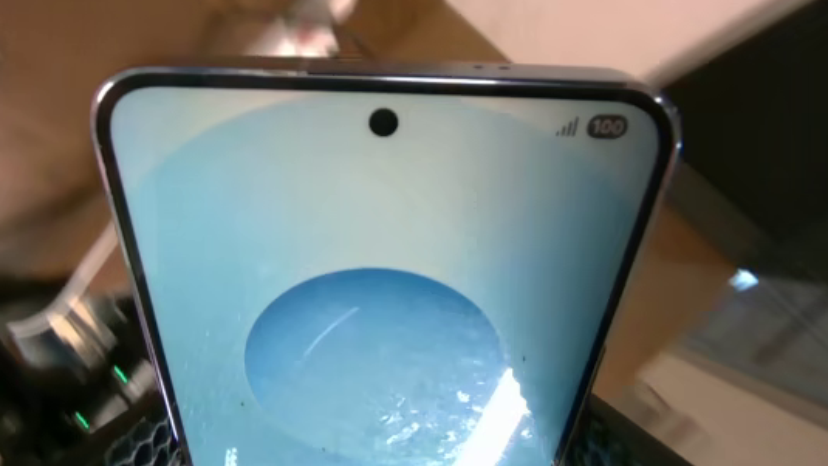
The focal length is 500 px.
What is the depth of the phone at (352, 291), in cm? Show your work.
Physical size ≈ 7.1 cm
Opposite edges: (135, 291), (621, 291)
Size in the image = 621 - 135 = 486 px
Depth = focal length · physical size / size in the image = 500 · 7.1 / 486 = 7.3 cm
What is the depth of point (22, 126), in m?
0.403
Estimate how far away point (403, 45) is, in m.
0.996
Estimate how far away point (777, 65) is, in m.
0.583
